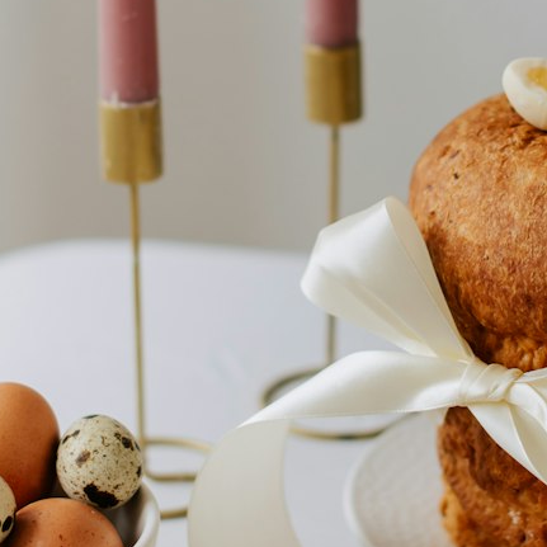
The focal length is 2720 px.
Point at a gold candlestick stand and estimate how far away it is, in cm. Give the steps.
Location: (135, 173)
Edges: (123, 104), (169, 514)
Apparent span = √((169 − 123)² + (514 − 104)²) = 413 px
Real span ≈ 14.0 cm
Depth = focal length × real span ÷ apparent span = 2720 × 14.0 ÷ 413 = 92.2 cm
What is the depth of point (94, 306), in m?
1.095
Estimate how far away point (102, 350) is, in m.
1.052
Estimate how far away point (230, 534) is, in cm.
86.0
